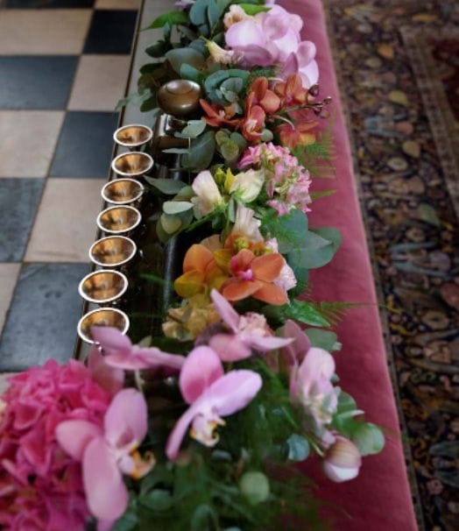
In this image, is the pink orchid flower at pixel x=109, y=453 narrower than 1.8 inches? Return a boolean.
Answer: False
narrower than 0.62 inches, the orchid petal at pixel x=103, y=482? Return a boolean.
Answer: False
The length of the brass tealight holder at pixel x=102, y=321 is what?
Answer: 2.0 inches.
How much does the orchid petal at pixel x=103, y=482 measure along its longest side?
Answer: 2.3 inches.
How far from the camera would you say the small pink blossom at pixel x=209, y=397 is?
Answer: 27.9 inches.
